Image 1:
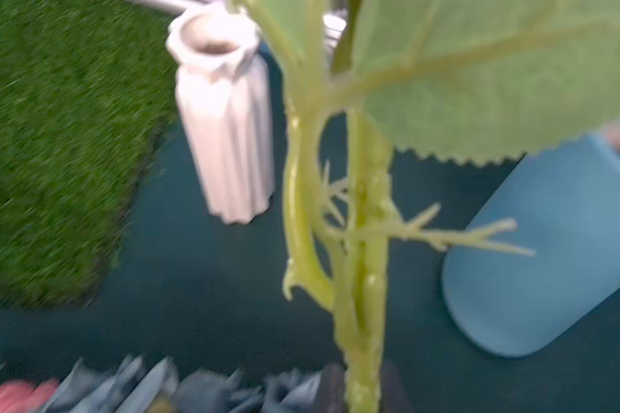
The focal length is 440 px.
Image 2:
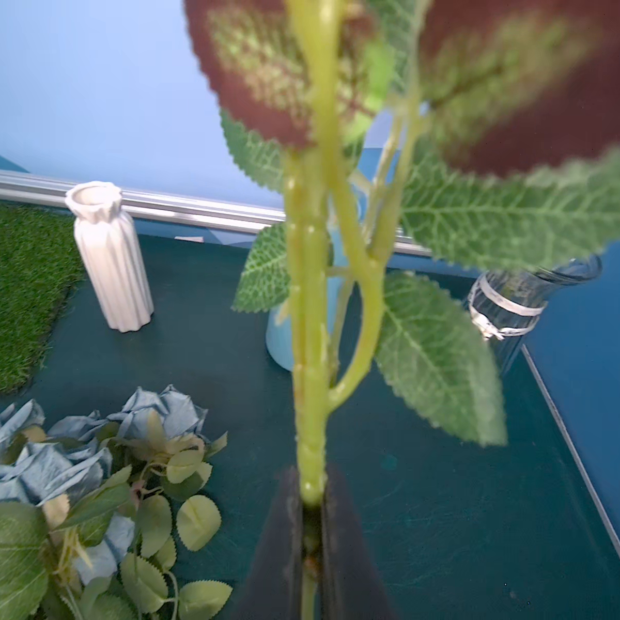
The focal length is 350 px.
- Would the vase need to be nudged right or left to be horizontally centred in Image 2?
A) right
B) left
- A) right
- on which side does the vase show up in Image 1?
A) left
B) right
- A) left
